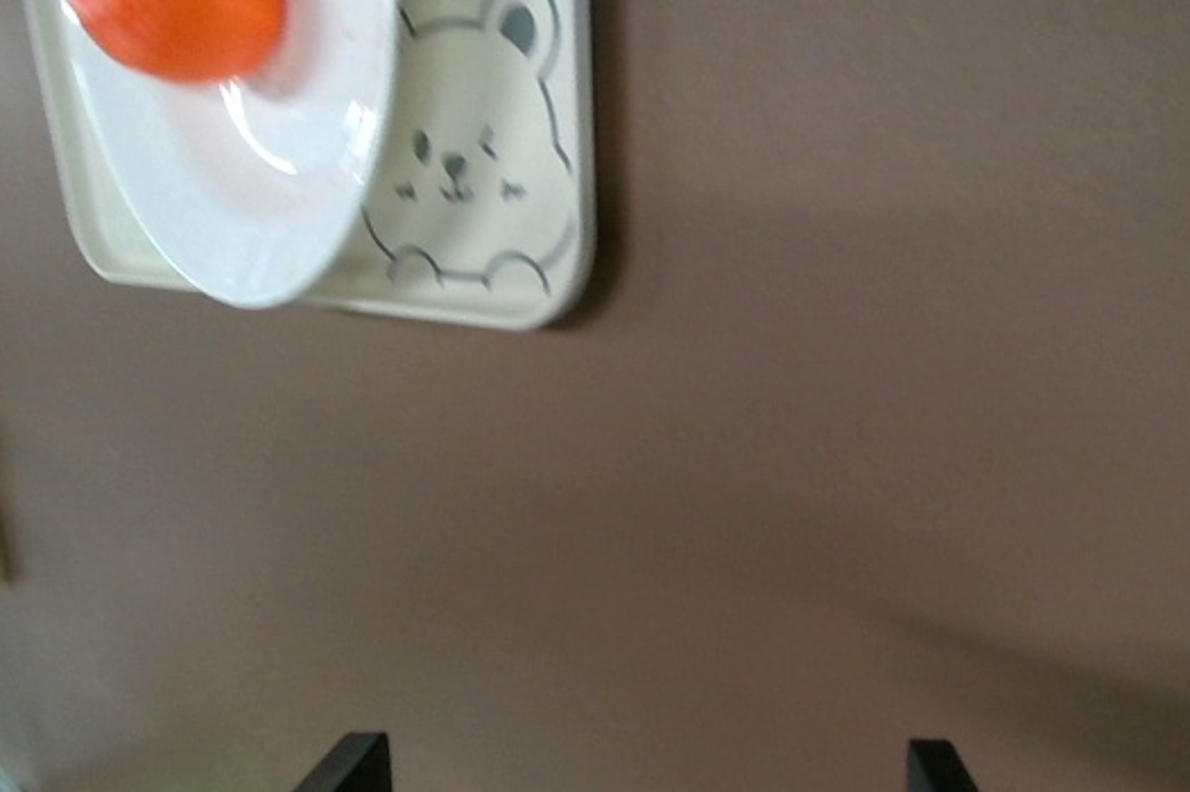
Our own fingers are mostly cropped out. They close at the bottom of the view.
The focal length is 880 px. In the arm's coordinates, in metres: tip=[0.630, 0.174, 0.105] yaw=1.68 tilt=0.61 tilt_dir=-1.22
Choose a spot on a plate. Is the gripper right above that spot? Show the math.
Plate: at (240, 175)
Spot straight below the gripper: (889, 567)
Gap right in the picture ≈ -0.317 m
Gap up in the picture ≈ 0.119 m
Picture right, in the arm's axes = (cos(yaw), sin(yaw)) = (cos(1.68), sin(1.68)) = (-0.109, 0.994)
Picture up, in the arm's axes = (-sin(yaw), cos(yaw)) = (-0.994, -0.109)
Move = gap right × picture right + gap up × picture up = -0.317 × (-0.109, 0.994) + 0.119 × (-0.994, -0.109) = (-0.084, -0.328) m
Goal = tip + move = (0.630, 0.174) + (-0.084, -0.328) = (0.546, -0.154) m
Distance to move = √((-0.084)² + (-0.328)²) = 0.339 m
Lined up (within 0.02 m)? 0.339 ≥ 0.02, so no
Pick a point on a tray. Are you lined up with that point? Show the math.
Tray: at (476, 222)
Spot straight below the gripper: (889, 567)
Gap right in the picture ≈ -0.159 m
Gap up in the picture ≈ 0.097 m
Picture right, in the arm's axes = (cos(yaw), sin(yaw)) = (cos(1.68), sin(1.68)) = (-0.109, 0.994)
Picture up, in the arm's axes = (-sin(yaw), cos(yaw)) = (-0.994, -0.109)
Move = gap right × picture right + gap up × picture up = -0.159 × (-0.109, 0.994) + 0.097 × (-0.994, -0.109) = (-0.079, -0.169) m
Goal = tip + move = (0.630, 0.174) + (-0.079, -0.169) = (0.551, 0.005) m
Distance to move = √((-0.079)² + (-0.169)²) = 0.187 m
Lined up (within 0.02 m)? 0.187 ≥ 0.02, so no
